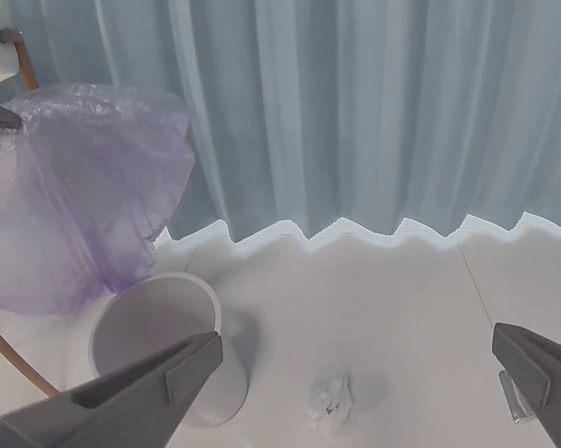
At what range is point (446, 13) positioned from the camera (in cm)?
41.7

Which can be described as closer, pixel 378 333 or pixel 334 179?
pixel 378 333

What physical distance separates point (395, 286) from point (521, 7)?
0.663 m

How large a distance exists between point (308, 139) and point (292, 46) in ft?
0.662

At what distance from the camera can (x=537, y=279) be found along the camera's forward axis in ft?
1.703

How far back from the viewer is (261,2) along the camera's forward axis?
1.707ft

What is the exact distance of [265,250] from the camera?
2.661 ft

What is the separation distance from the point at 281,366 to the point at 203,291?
236 mm

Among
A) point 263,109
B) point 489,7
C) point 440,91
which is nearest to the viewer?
point 489,7

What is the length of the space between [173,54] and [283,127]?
12.19 inches

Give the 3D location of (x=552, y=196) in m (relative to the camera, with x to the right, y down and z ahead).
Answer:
(0.725, -0.060, 0.578)

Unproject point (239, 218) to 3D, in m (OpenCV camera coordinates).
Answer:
(-0.111, -0.013, 0.827)

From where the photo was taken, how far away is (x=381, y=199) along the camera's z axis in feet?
2.325

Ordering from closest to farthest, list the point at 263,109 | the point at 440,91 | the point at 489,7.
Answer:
the point at 489,7 < the point at 440,91 < the point at 263,109

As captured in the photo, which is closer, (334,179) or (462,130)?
(462,130)

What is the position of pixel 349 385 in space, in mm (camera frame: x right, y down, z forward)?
(113, 300, 506)

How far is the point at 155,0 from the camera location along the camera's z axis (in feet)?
1.736

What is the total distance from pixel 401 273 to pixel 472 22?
0.570 metres

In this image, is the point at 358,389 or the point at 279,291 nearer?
the point at 358,389

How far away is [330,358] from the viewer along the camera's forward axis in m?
0.553

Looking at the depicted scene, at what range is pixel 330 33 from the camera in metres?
0.516

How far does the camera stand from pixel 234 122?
0.671 m

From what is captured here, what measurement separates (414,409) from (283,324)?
1.028 ft
